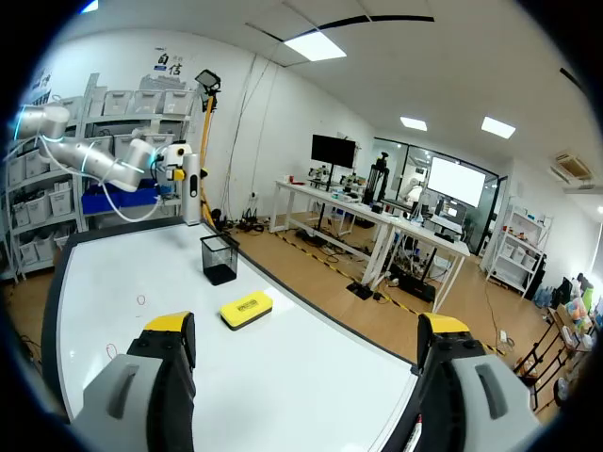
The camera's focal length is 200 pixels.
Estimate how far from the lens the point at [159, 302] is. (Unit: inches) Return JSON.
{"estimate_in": 13}
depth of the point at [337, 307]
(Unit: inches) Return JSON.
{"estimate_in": 63}
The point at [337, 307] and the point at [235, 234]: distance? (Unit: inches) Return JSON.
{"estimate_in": 65}
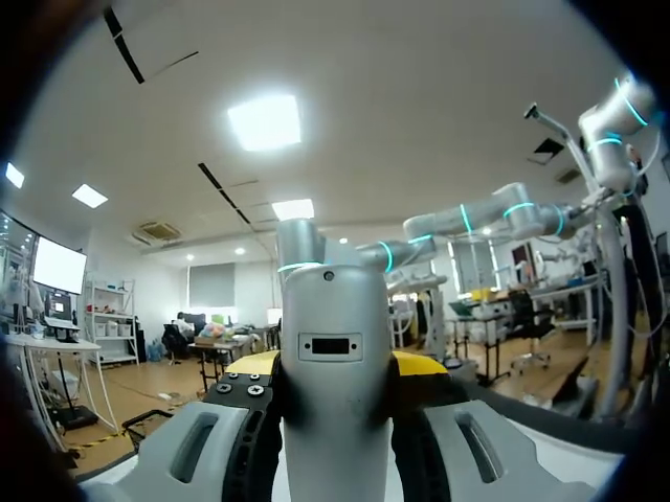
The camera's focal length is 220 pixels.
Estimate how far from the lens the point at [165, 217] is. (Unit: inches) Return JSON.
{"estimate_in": 110}
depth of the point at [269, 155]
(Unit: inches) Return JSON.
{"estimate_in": 84}
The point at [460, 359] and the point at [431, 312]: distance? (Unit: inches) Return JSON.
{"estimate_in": 24}
